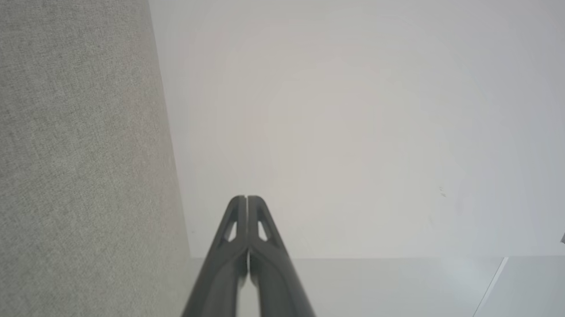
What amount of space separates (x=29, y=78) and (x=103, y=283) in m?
0.17

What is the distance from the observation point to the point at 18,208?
5.54 inches

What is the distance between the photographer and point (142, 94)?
310 mm

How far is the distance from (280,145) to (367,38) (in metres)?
0.27

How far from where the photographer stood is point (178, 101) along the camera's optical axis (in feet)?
1.99

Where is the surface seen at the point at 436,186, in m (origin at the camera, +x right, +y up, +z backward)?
(0.340, -0.061, -0.664)

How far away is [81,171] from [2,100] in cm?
7.4

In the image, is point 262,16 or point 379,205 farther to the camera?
point 379,205

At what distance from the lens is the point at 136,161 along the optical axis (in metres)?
0.28

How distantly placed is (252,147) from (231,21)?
0.863ft

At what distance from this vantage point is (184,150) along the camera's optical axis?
26.24 inches

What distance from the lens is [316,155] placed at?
644 millimetres

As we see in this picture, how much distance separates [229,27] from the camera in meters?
0.52

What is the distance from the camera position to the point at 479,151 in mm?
610

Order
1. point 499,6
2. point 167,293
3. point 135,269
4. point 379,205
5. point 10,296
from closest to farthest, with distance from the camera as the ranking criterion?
point 10,296 < point 135,269 < point 167,293 < point 499,6 < point 379,205

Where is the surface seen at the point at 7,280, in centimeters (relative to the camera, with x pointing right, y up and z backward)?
(-14.9, -6.7, -13.3)

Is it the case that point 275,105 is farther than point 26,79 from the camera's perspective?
Yes

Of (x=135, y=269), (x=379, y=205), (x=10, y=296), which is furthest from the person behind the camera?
(x=379, y=205)

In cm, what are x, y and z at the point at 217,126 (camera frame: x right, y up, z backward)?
(-14.5, 7.2, -61.8)

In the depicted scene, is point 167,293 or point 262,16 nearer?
point 167,293

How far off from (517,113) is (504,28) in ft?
0.54

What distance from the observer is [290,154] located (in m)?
0.65

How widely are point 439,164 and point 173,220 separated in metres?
0.55
